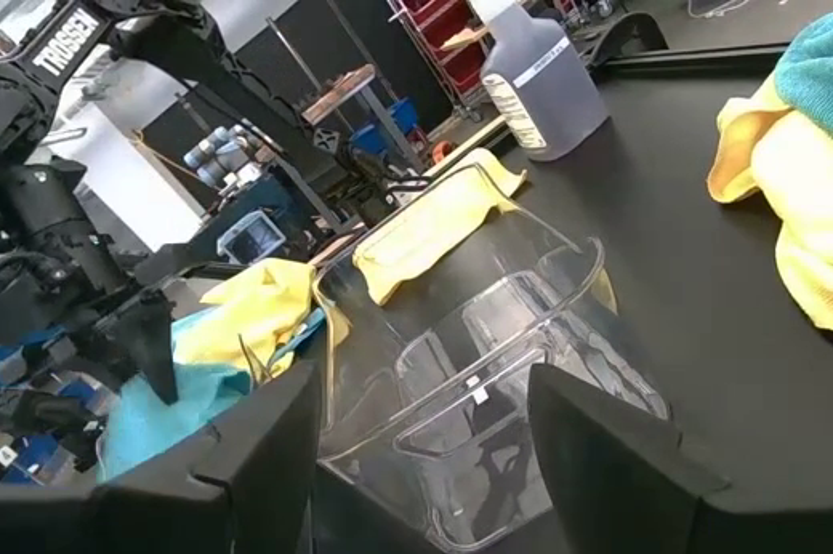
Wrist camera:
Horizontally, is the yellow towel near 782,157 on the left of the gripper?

no

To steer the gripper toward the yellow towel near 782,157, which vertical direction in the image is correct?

up

